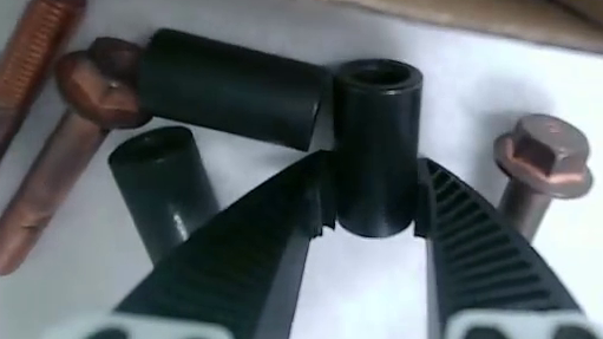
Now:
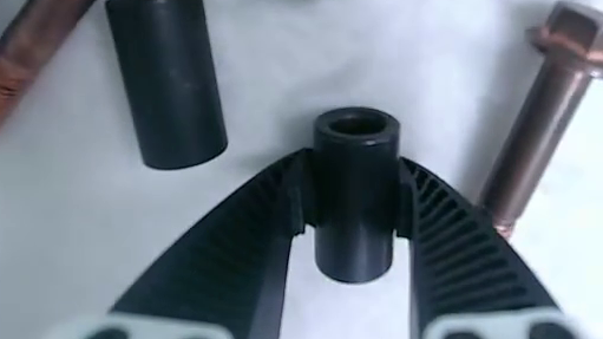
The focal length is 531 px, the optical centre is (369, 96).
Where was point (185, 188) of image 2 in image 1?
hidden
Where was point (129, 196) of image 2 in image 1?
hidden
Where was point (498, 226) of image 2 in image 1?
hidden
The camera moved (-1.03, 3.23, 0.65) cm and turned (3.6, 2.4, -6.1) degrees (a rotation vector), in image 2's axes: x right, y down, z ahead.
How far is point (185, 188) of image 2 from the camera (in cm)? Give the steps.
Same point in image 1: hidden, so can't triangulate
Estimated depth ≈ 12.8 cm
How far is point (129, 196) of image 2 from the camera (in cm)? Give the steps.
Same point in image 1: hidden, so can't triangulate
Estimated depth ≈ 12.9 cm
